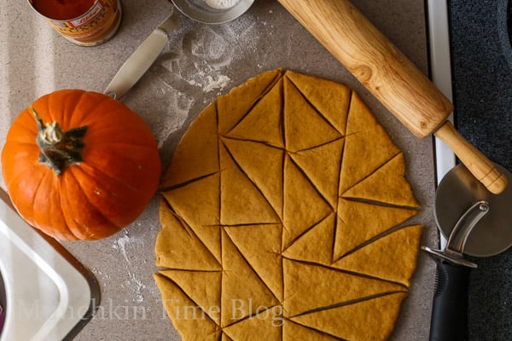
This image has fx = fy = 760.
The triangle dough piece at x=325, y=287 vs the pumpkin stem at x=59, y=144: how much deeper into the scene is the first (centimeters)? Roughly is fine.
13
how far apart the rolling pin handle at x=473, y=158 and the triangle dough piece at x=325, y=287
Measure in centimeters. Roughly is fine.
21
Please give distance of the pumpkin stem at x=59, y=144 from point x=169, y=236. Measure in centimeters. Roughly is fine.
19
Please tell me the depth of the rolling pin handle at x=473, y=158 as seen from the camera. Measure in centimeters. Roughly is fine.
81
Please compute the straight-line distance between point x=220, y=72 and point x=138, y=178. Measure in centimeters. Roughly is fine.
18
